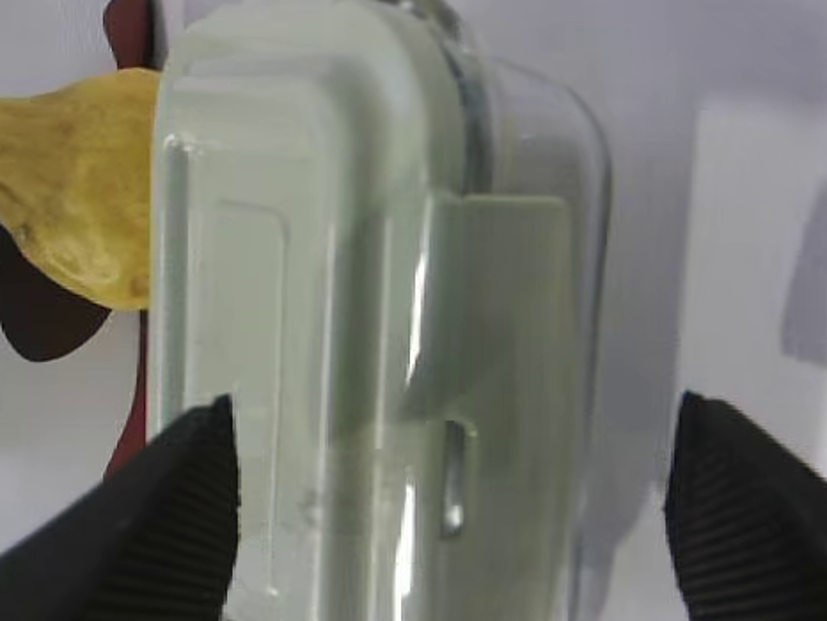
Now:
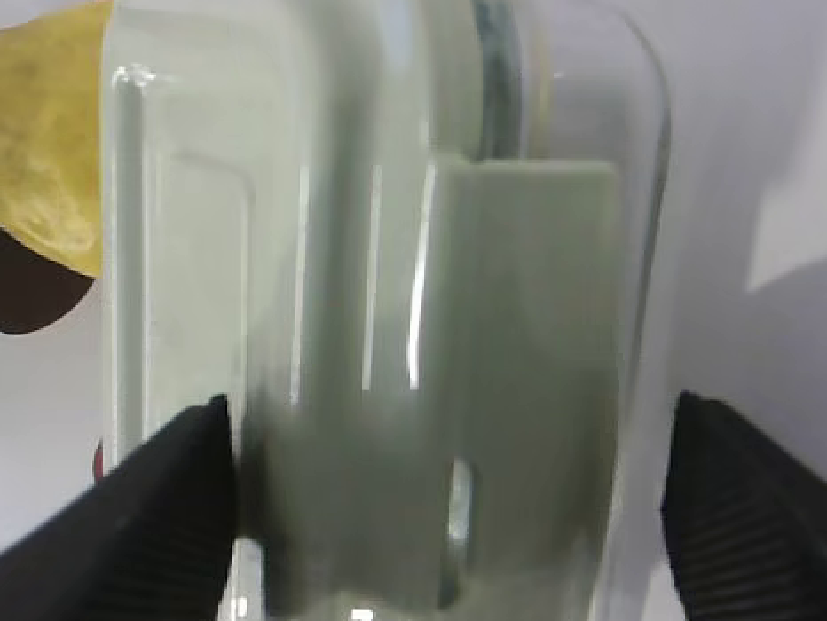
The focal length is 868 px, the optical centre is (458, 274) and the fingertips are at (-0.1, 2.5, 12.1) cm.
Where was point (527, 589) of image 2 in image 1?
[511, 526]
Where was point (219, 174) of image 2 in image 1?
[257, 216]
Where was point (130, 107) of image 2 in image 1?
[178, 166]
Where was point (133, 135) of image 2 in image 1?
[181, 188]
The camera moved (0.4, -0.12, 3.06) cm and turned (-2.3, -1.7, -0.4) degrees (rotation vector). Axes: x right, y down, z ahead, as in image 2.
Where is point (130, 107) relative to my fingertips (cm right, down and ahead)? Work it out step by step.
Same point in image 1: (178, 166)
Lens distortion: small
Corrected for the turn = (178, 166) rotated by (2.3, 1.7, 0.4) degrees = (206, 130)
Disparity in x = 206 − 130 = 76 px
Pixels from centre = 206 − 458 = -252 px
Depth = (focal length × move right − pixels from centre × move ahead) / disparity = (868 × 0.4 − (-252) × 3.06) / 76 = (347.2 − (-771.12)) / 76 = 1118.32 / 76 = 14.7 cm
Right of the camera = (x − centre x) × depth / focal length = (130 − 458) × 14.7 / 868 = -5.6 cm
Down from the camera = (y − centre y) × depth / focal length = (107 − 274) × 14.7 / 868 = -2.8 cm
Offset = (right, down, depth) − fingertips = (-5.6, -2.8, 14.7) − (-0.1, 2.5, 12.1) = (-5.5, -5.3, 2.6) cm
Between the fingers? no
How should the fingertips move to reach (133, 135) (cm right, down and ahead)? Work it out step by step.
Same point in image 1: (181, 188)
Lens distortion: small
Corrected for the turn = (181, 188) rotated by (2.3, 1.7, 0.4) degrees = (209, 152)
Disparity in x = 209 − 133 = 76 px
Pixels from centre = 209 − 458 = -249 px
Depth = (focal length × move right − pixels from centre × move ahead) / disparity = (868 × 0.4 − (-249) × 3.06) / 76 = (347.2 − (-761.94)) / 76 = 1109.14 / 76 = 14.6 cm
Right of the camera = (x − centre x) × depth / focal length = (133 − 458) × 14.6 / 868 = -5.5 cm
Down from the camera = (y − centre y) × depth / focal length = (135 − 274) × 14.6 / 868 = -2.3 cm
Offset = (right, down, depth) − fingertips = (-5.5, -2.3, 14.6) − (-0.1, 2.5, 12.1) = (-5.4, -4.8, 2.5) cm
Between the fingers? no
